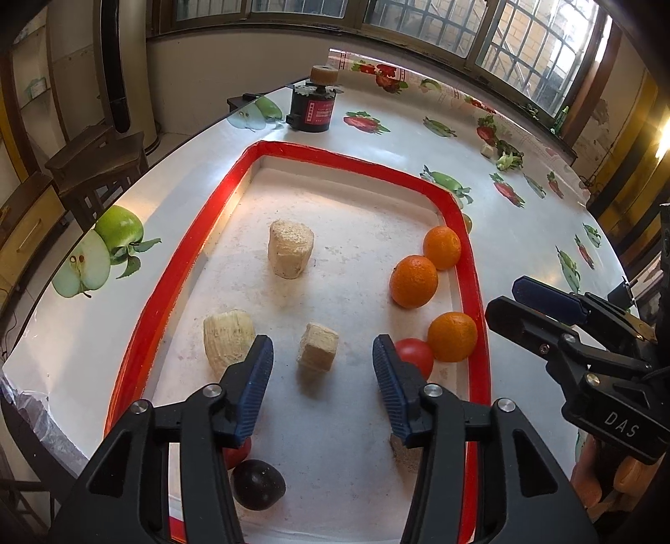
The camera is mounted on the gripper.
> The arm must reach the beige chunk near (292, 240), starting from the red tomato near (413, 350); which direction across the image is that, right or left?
left
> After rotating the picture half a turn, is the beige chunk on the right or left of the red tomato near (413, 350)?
right
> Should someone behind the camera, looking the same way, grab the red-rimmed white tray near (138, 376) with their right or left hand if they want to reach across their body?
right
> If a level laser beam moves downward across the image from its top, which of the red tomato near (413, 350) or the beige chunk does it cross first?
the beige chunk
